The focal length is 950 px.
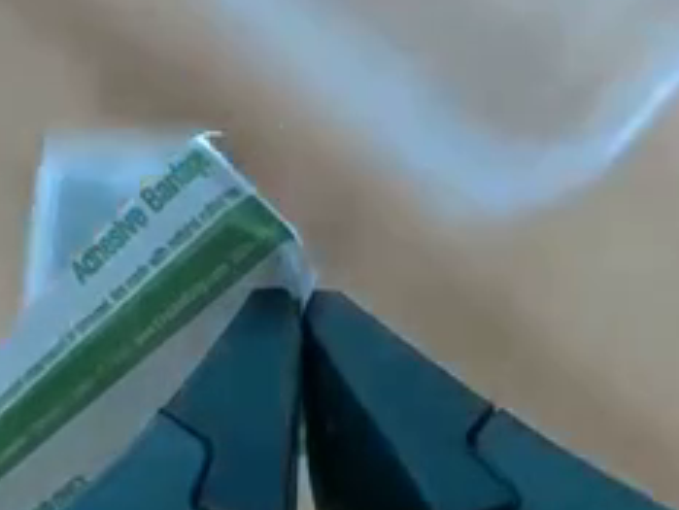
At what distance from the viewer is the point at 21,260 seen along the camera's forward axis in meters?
0.270

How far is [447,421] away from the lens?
0.077 metres

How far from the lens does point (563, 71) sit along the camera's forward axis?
0.289 m

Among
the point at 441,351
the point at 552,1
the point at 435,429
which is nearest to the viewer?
the point at 435,429

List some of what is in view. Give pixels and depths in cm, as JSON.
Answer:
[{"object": "green strip", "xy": [94, 339], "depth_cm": 11.8}]

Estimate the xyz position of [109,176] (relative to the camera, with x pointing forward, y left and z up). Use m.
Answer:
(0.276, 0.069, 0.023)

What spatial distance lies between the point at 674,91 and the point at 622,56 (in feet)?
0.059

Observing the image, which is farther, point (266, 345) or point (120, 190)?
point (120, 190)

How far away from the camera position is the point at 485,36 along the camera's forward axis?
0.948ft

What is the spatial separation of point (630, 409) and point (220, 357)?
0.206m

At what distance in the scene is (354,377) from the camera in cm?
8.5

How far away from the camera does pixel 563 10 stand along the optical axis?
0.293 meters

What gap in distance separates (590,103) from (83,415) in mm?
209

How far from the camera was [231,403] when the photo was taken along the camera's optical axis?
0.077 m

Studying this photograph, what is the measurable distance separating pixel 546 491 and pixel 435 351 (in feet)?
0.672

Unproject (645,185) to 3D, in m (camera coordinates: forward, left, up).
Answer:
(0.284, -0.087, 0.021)

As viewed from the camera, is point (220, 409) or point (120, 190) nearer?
point (220, 409)

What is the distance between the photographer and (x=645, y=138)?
0.286 meters
